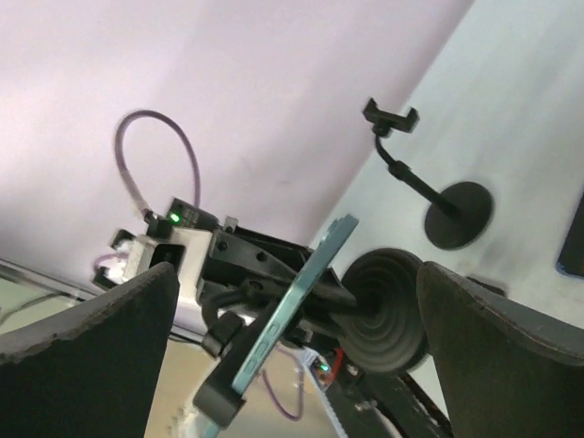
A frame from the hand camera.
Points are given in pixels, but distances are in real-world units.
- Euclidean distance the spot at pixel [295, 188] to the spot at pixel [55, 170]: 48.4cm
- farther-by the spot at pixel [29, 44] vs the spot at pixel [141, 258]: 38.0cm
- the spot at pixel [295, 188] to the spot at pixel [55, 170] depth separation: 16.0cm
